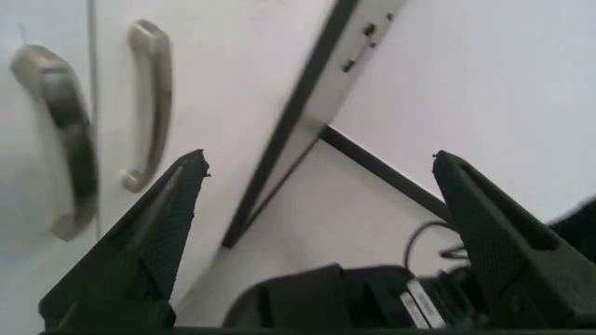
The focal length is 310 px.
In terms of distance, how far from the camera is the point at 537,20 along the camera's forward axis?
78.3 centimetres

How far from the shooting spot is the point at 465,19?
2.748ft

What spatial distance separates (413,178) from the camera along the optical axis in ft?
3.69
